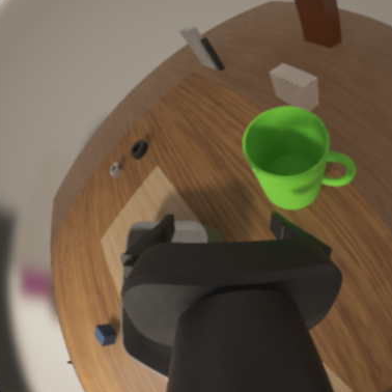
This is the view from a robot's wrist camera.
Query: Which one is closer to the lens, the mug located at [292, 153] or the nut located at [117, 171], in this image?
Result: mug
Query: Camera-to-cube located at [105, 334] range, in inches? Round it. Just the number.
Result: 11
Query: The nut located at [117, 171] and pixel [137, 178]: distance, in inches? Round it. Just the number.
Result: 4
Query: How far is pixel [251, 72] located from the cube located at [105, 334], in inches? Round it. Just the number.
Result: 95
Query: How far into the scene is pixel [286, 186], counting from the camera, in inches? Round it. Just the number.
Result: 6
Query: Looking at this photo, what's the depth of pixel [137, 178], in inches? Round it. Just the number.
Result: 17
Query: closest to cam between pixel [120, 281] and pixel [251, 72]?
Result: pixel [120, 281]
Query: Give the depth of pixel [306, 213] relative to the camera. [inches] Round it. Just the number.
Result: 8
